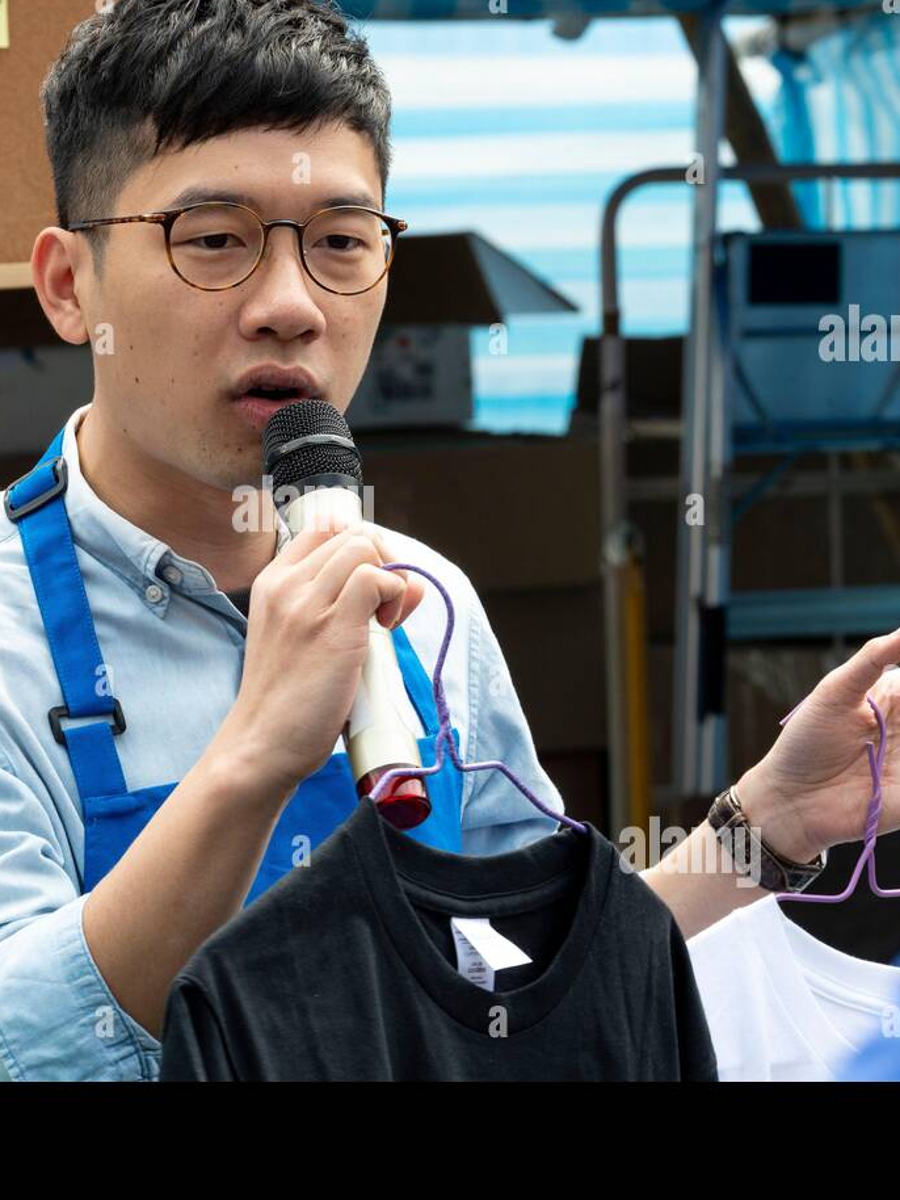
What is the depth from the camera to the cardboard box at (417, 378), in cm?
302.3
